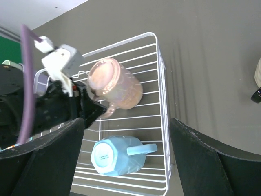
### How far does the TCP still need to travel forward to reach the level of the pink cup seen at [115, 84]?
12.8cm

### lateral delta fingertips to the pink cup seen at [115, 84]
2.2cm to the left

